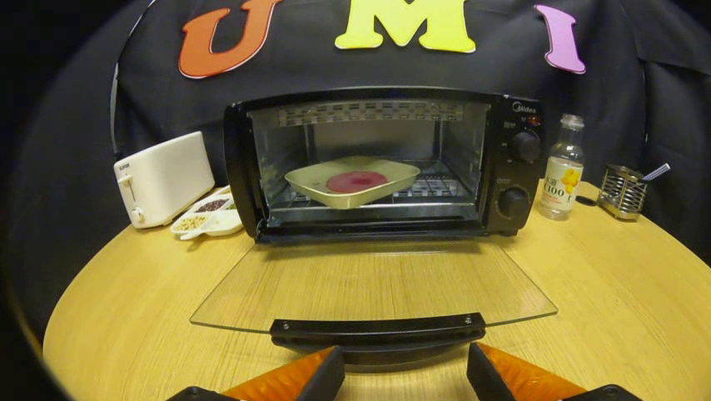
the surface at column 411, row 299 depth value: 21 centimetres.
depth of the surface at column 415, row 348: 13 centimetres.
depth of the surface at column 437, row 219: 29 centimetres.
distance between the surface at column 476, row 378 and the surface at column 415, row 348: 5 centimetres.
